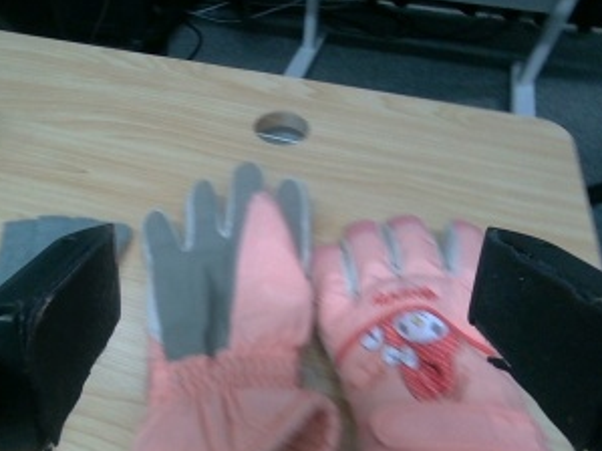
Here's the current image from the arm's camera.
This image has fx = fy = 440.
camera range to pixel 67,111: 39.7 centimetres
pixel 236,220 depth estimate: 28.8 centimetres
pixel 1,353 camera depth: 5.5 centimetres
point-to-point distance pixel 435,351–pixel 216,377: 10.5 centimetres
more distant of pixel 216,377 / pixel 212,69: pixel 212,69
